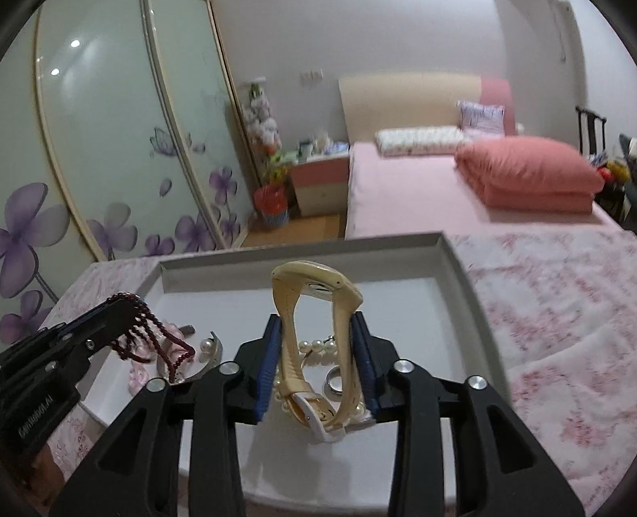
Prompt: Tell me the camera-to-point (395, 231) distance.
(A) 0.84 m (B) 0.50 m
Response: A

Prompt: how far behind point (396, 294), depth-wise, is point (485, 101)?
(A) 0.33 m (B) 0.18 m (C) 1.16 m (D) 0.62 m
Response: C

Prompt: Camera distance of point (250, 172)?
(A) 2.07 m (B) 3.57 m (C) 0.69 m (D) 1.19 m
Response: A

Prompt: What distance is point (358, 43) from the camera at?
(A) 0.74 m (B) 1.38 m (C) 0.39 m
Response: B

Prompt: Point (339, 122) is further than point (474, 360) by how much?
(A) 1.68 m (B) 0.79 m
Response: A

